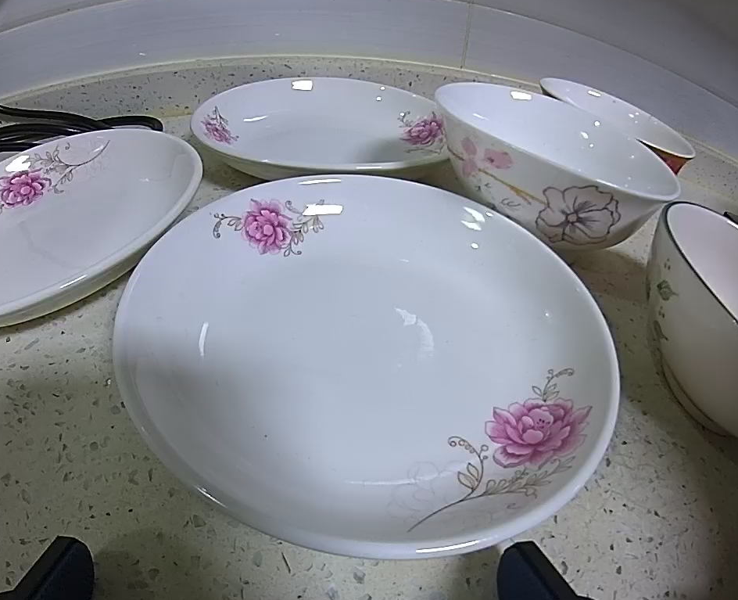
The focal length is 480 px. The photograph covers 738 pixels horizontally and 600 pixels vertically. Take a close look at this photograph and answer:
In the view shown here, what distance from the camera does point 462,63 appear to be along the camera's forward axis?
29.9 cm

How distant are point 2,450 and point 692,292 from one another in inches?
7.90

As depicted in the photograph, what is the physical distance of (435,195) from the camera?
0.571 feet

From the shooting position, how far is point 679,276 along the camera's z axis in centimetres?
12.2

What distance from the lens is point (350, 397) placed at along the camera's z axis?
0.423ft

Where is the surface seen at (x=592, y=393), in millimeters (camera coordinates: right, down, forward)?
(61, 22, 119)

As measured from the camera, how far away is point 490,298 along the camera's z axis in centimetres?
16.5

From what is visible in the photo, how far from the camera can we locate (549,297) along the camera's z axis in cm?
15.1

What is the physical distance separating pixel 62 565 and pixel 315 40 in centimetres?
30.6

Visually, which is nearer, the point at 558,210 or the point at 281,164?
the point at 558,210

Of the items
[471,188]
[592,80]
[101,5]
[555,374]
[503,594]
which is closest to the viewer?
[503,594]

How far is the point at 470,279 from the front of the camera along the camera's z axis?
0.559 ft

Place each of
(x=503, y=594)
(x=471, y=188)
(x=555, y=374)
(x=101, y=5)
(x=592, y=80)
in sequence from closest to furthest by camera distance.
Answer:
(x=503, y=594), (x=555, y=374), (x=471, y=188), (x=101, y=5), (x=592, y=80)

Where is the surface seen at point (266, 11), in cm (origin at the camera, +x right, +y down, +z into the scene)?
(-5.5, -18.7, 26.2)

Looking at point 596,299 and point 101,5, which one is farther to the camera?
point 101,5

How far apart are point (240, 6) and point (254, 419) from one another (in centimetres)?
26.3

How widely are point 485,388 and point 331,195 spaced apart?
88mm

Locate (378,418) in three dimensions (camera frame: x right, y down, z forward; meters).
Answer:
(0.003, 0.031, 0.125)

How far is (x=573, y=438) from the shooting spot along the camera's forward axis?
0.11 m

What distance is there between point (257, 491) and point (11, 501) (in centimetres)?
6.7

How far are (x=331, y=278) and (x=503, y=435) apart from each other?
0.256 feet

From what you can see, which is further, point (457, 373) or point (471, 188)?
point (471, 188)

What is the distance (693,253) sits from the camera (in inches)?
5.96
